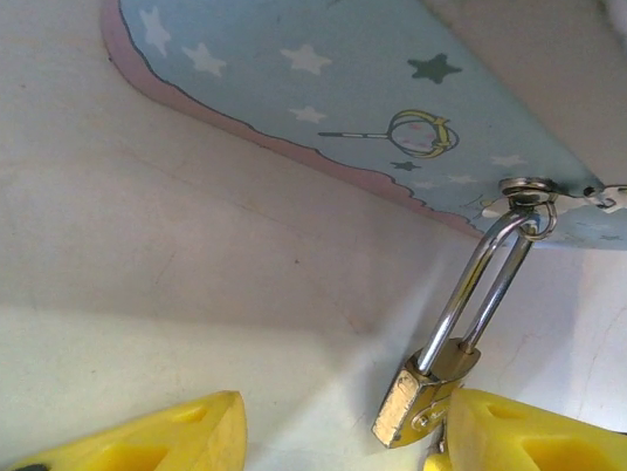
Q1. Between the spot at pixel (x=357, y=389) and the spot at pixel (x=496, y=373), what's closest to the camera?
A1. the spot at pixel (x=357, y=389)

Q2. Can you tell me whether the spot at pixel (x=572, y=364) or the spot at pixel (x=522, y=301) is closer to the camera?
A2. the spot at pixel (x=522, y=301)

Q3. The spot at pixel (x=591, y=442) — depth, in cm? A rough figure will do.
A3. 7 centimeters

Q4. Where along the depth axis is the spot at pixel (x=515, y=411), counting from the camera, in cm? A rough figure will do.
A4. 8 centimeters

Q5. Please compute the straight-line distance between the spot at pixel (x=357, y=389) and the spot at pixel (x=515, y=411). In cm, please. A rough figure will do.
A5. 6 centimeters

Q6. depth from camera for the spot at pixel (x=264, y=149)
In cm, please. A rough figure will do.
A6. 10 centimeters

Q7. Estimate the distance that separates the spot at pixel (x=264, y=149) and the spot at pixel (x=591, y=442). In cm, please. A rough figure will do.
A7. 8 centimeters

